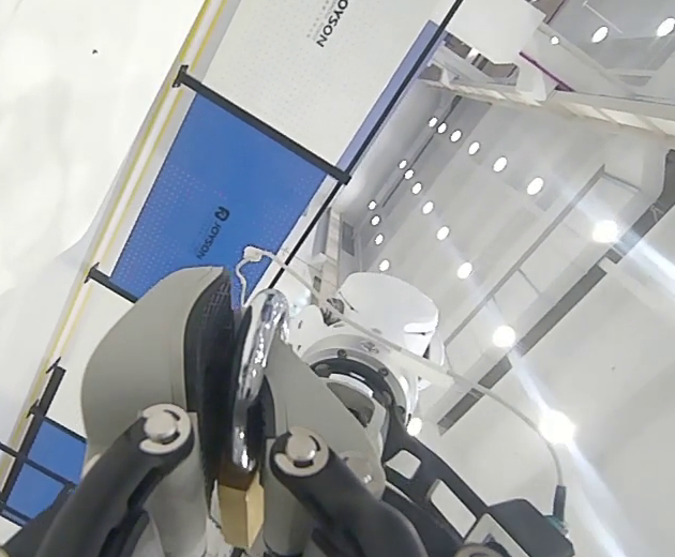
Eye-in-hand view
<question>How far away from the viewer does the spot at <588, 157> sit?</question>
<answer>5.62 m</answer>
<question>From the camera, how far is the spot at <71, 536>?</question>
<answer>0.06 m</answer>
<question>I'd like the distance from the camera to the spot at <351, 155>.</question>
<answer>3.39 m</answer>
